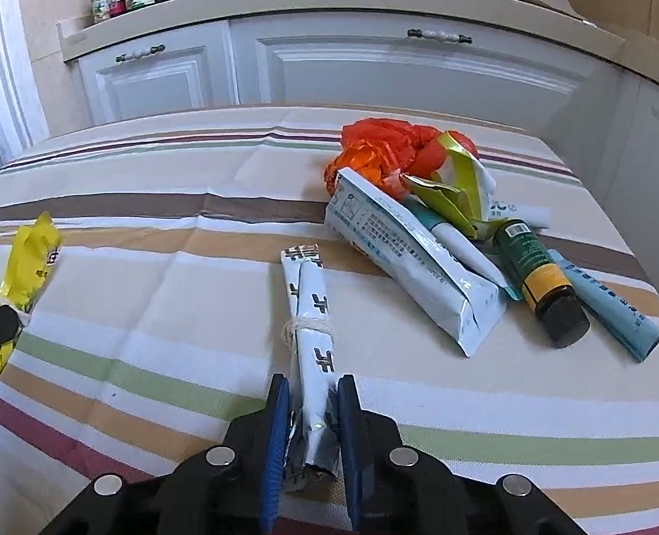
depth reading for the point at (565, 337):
136mm
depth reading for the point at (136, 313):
158mm
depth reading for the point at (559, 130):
634mm
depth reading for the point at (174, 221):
219mm
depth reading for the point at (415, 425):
118mm
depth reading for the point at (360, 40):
588mm
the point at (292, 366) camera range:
127mm
